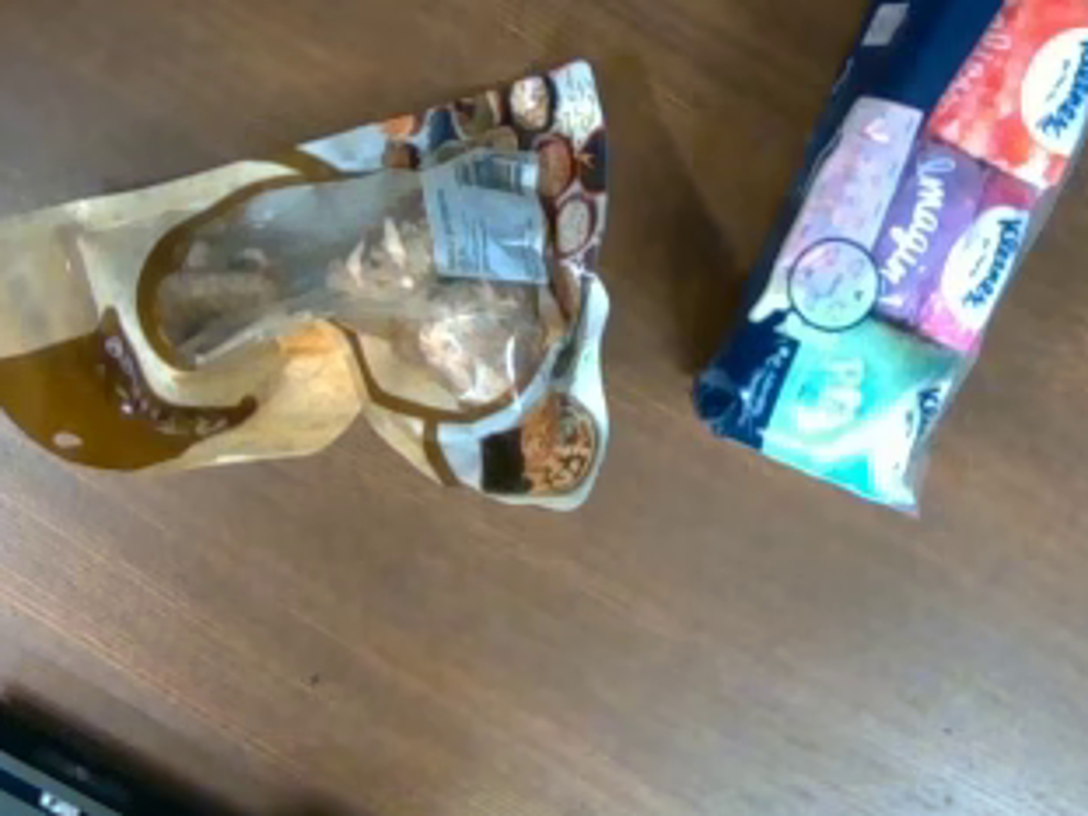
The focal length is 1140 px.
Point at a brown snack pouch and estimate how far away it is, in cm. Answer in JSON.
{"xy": [344, 278], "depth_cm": 35.7}
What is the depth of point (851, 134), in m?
0.331
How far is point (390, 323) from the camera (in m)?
0.347
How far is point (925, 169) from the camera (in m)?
0.325
